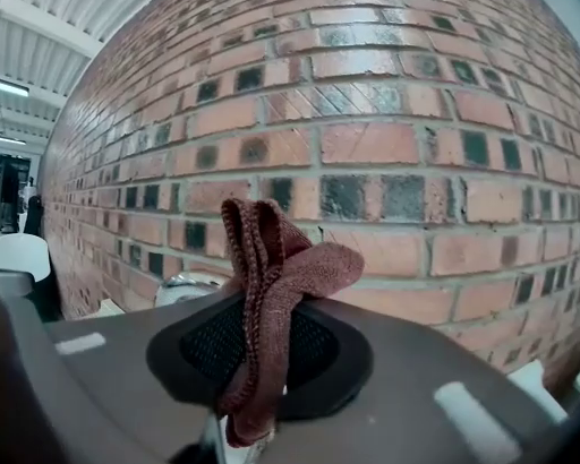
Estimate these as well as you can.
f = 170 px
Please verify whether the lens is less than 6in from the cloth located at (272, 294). Yes.
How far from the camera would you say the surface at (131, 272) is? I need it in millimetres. 281
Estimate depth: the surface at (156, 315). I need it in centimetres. 6.3
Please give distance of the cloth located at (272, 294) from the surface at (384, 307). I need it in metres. 0.162
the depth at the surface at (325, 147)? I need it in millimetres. 180
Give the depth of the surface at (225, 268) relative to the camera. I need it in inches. 8.8
